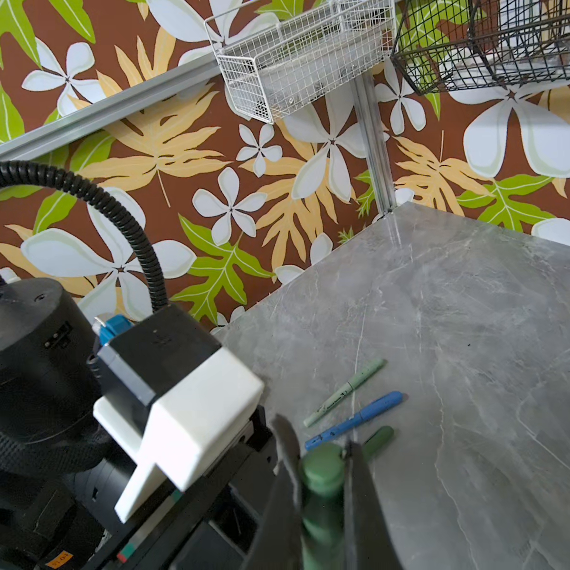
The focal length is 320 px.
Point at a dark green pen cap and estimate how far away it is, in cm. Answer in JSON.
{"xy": [321, 476], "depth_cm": 7.7}
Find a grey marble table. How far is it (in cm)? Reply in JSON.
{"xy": [549, 394], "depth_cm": 36.1}
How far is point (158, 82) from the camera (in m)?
0.499
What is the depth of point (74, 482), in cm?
17.2
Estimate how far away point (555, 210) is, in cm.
50.7
